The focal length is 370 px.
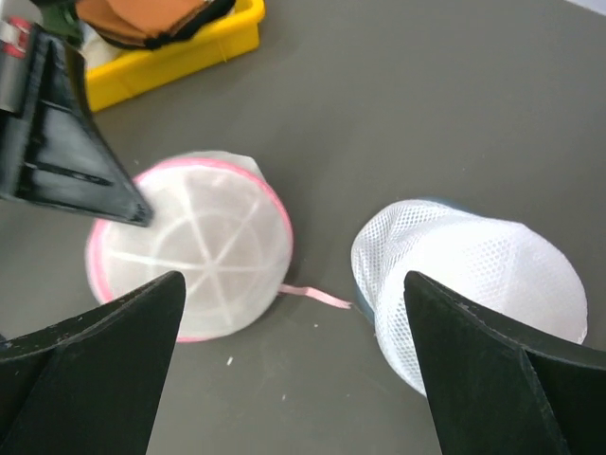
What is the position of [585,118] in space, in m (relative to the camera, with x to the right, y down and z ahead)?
(0.318, -0.125, 0.411)

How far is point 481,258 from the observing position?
266 mm

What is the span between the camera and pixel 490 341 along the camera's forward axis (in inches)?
3.29

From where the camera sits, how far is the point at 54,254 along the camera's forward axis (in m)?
0.402

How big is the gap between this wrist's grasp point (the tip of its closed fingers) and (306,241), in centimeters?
24.1

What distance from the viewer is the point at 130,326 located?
0.329 feet

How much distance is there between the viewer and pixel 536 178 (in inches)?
15.50

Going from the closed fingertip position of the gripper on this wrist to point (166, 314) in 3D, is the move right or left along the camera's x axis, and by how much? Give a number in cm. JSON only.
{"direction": "left", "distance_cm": 4.3}

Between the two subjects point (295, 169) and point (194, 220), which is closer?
point (194, 220)

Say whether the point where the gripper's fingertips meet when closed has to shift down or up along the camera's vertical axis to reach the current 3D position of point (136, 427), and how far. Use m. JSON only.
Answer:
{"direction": "down", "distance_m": 0.036}

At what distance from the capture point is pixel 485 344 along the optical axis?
8.5cm

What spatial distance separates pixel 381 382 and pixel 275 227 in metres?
0.176

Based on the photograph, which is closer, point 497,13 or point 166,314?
point 166,314

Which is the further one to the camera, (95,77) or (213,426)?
(95,77)

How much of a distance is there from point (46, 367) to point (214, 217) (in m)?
0.215

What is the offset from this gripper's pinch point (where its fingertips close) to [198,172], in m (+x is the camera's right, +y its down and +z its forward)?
(-0.072, -0.063, 0.120)

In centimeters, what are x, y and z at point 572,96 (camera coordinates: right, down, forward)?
(31.0, -15.4, 42.1)

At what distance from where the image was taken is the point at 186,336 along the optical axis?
29.9cm

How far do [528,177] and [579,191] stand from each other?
2.04 inches

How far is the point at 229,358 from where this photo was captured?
0.359 m

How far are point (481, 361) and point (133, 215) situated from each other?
233 millimetres

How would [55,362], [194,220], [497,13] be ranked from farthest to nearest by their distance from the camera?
1. [497,13]
2. [194,220]
3. [55,362]

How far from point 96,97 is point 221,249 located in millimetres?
286

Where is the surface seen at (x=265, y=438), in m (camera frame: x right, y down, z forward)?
(-0.034, 0.189, 0.336)

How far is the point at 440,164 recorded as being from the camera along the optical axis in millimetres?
405

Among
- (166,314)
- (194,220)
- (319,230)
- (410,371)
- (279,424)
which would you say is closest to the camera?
(166,314)

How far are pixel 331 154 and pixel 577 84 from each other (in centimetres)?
29.7
